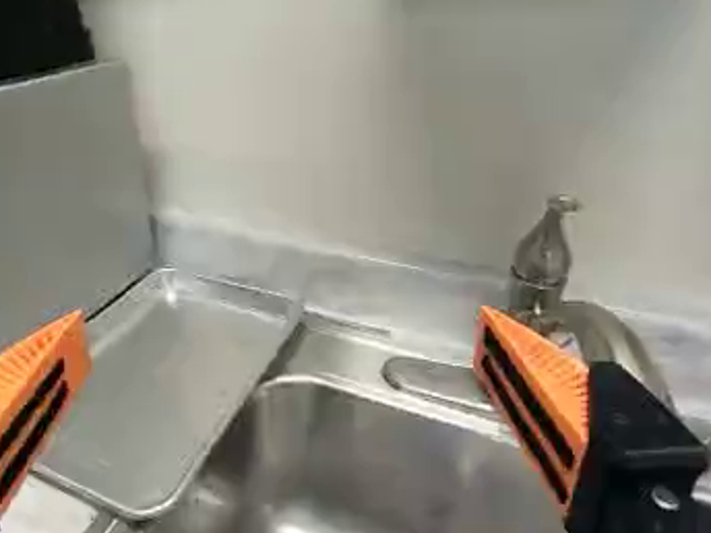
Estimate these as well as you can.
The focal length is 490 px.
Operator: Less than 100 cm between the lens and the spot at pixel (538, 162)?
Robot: yes
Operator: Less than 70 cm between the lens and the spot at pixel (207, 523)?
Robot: yes
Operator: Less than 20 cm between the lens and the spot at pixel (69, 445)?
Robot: no
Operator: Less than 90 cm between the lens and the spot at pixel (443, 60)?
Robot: yes
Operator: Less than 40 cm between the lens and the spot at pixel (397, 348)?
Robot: no
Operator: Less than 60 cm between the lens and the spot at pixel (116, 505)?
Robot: yes
